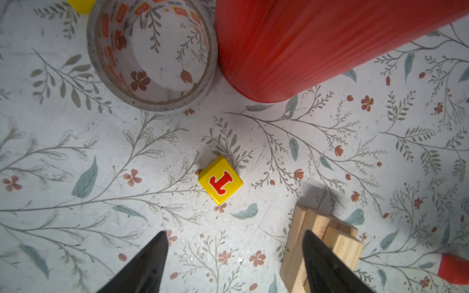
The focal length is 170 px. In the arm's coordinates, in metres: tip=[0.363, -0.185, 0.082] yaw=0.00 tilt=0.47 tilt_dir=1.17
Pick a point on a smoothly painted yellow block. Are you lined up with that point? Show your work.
Smoothly painted yellow block: at (218, 178)
Spot straight below the gripper: (222, 206)
Gap right in the image ≈ -0.003 m
Gap up in the image ≈ 0.023 m
Image right, in the arm's axes = (cos(yaw), sin(yaw)) = (cos(0.00), sin(0.00)) = (1.000, 0.000)
Image up, in the arm's axes = (-sin(yaw), cos(yaw)) = (0.000, 1.000)
Move = gap right × image right + gap up × image up = -0.003 × (1.000, 0.000) + 0.023 × (0.000, 1.000) = (-0.003, 0.023) m
Goal = tip + move = (0.363, -0.185) + (-0.003, 0.023) = (0.360, -0.162) m
Length of the move = √((-0.003)² + 0.023²) = 0.023 m
Lined up (within 0.02 m)? 0.023 ≥ 0.02, so no
